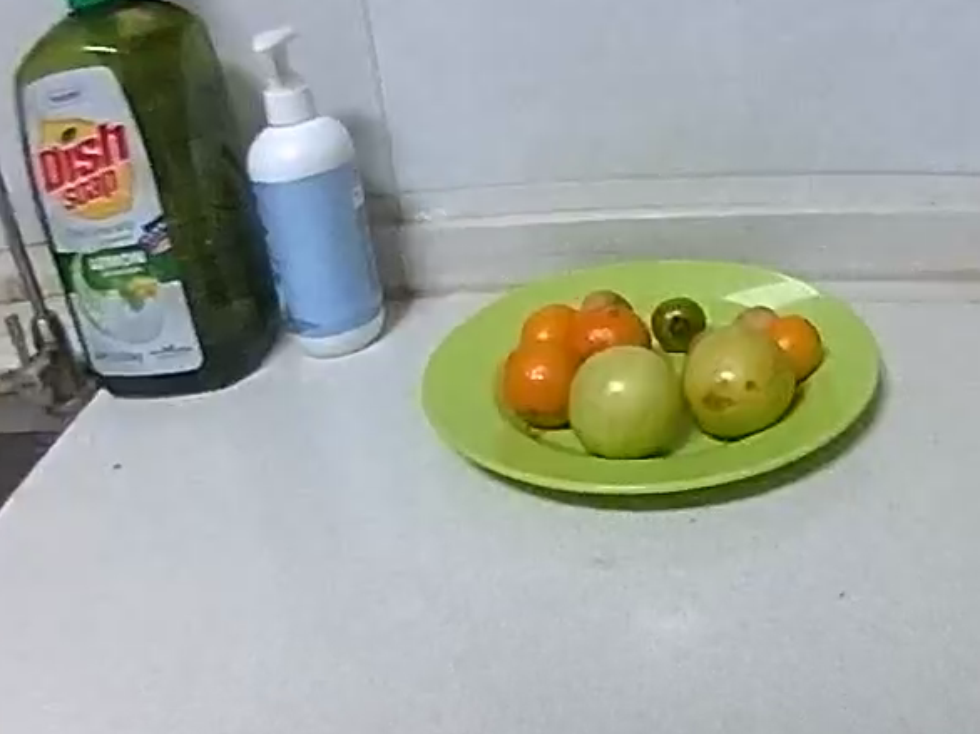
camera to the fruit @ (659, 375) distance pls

44 cm

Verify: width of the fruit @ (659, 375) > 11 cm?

No

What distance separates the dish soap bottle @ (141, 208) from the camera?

48 cm

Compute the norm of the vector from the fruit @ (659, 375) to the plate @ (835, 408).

8 cm

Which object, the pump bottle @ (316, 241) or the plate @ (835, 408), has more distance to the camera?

The pump bottle

